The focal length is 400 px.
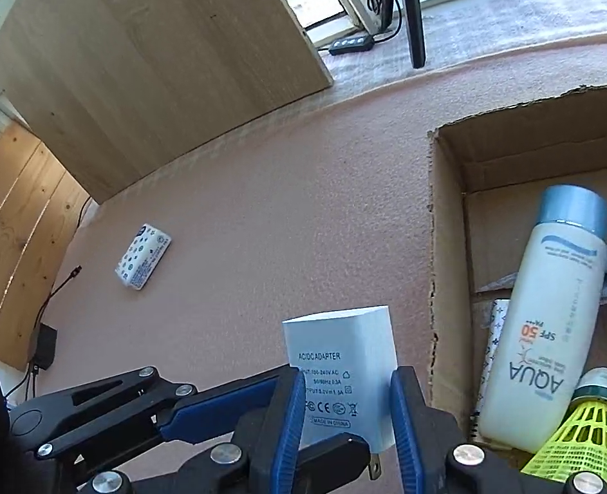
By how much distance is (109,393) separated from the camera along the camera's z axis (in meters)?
0.140

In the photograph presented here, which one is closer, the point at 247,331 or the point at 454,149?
the point at 454,149

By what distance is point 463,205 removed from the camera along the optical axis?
0.834 feet

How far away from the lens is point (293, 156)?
16.31 inches

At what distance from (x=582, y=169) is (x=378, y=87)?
23.6 centimetres

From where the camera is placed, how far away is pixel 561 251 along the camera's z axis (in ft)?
0.552

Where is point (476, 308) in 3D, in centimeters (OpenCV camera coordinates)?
(10.1, 3.5, 21.4)

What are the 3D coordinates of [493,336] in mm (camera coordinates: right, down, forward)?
(100, 47, 190)

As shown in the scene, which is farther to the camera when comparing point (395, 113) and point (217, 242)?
point (217, 242)

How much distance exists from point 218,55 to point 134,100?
168 mm

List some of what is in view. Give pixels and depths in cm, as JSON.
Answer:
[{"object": "yellow shuttlecock", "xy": [592, 439], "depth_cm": 11.7}, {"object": "wooden board", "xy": [145, 3], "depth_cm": 41.5}, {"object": "pink tabletop", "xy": [226, 228], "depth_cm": 41.4}, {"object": "white sunscreen bottle", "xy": [548, 319], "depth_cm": 15.7}, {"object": "small spotted white pack", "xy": [142, 255], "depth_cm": 44.5}]

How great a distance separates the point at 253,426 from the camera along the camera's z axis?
9.0 centimetres

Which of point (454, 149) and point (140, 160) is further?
point (140, 160)

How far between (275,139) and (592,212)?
0.357m

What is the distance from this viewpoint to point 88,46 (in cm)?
47.7

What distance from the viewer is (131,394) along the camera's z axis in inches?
5.66

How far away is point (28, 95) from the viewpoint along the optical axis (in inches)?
22.20

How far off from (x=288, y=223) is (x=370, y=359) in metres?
0.254
